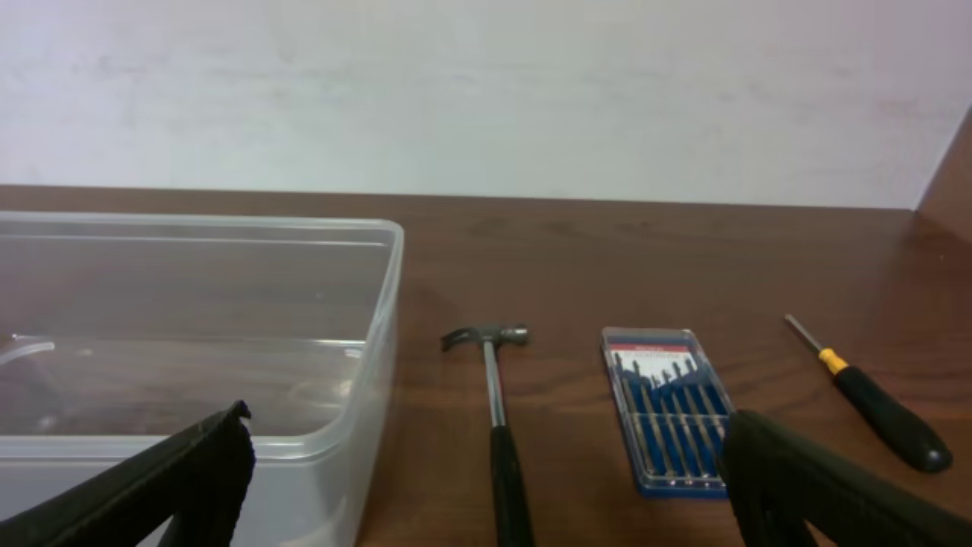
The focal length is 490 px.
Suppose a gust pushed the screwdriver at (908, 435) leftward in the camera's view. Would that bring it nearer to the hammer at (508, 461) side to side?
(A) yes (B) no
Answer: A
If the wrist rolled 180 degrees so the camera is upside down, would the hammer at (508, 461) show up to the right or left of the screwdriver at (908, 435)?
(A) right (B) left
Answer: A
